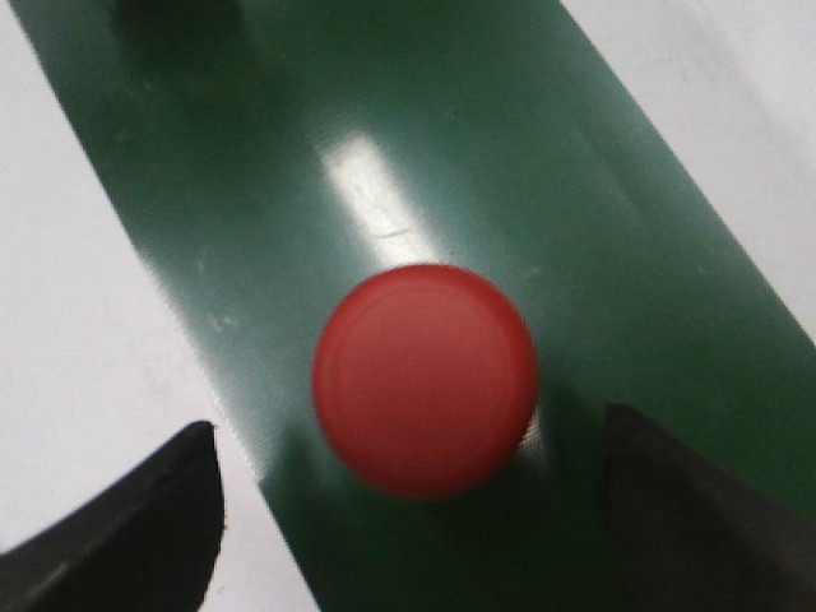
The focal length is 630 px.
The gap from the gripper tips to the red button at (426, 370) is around 0.020 metres.
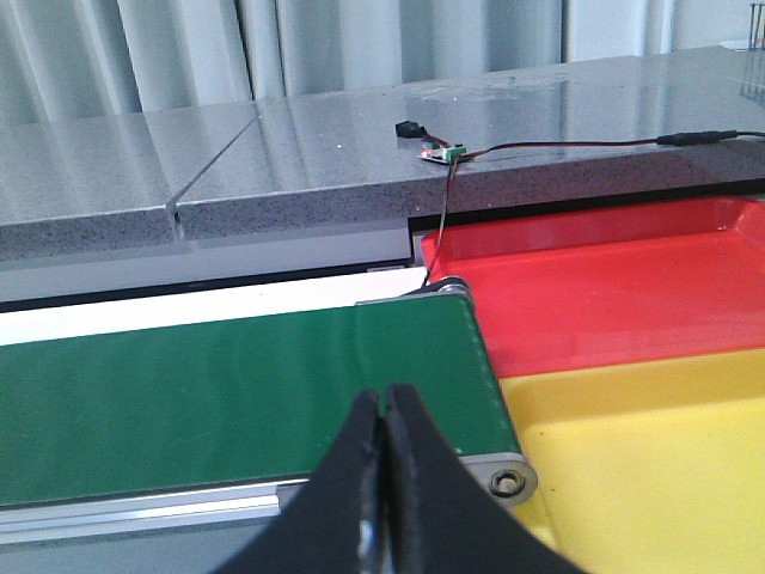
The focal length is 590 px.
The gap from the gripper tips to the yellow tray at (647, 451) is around 0.280 metres.
